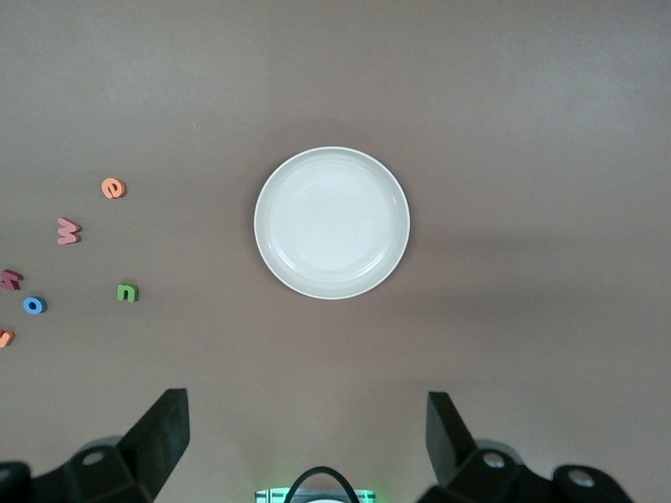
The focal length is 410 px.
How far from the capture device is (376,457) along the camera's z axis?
64.6cm

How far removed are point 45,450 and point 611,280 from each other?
0.891 metres

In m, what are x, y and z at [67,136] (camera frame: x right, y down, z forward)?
(-0.340, -0.146, 0.505)

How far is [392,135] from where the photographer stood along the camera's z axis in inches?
20.17

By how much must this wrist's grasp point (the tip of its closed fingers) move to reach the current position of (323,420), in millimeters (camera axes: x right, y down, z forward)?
(-12, 200, 462)

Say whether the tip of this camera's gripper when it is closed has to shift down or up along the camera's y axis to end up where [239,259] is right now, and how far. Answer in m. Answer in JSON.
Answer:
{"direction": "up", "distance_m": 0.051}

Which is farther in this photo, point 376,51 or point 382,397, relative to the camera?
point 382,397

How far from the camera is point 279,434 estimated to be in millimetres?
631

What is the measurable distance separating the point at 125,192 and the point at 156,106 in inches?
4.65

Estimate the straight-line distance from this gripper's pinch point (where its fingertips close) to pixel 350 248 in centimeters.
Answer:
39.0

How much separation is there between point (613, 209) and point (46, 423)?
2.903 feet

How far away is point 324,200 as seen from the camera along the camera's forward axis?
0.529 meters

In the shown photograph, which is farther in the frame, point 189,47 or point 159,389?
point 159,389

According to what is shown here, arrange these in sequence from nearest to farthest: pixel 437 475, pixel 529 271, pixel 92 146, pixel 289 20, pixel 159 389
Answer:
pixel 437 475 < pixel 289 20 < pixel 92 146 < pixel 529 271 < pixel 159 389

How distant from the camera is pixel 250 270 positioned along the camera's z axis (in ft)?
1.827

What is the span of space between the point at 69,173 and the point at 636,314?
0.807 m

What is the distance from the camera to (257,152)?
515 mm

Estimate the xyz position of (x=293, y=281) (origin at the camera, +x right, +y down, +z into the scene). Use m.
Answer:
(-0.060, 0.038, 0.544)

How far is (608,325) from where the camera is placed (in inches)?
23.17

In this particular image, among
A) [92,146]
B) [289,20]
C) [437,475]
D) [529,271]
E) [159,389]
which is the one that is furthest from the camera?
[159,389]

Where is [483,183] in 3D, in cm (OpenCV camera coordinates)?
(19.1, -9.1, 53.1)

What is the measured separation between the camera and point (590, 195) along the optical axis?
0.538 meters

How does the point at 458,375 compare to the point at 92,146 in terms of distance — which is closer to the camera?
the point at 92,146

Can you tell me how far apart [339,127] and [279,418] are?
1.437 feet

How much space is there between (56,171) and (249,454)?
0.495 meters

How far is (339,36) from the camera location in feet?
1.577

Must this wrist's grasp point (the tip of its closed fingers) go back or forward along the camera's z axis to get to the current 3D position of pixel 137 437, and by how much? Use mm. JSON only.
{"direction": "back", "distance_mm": 48}
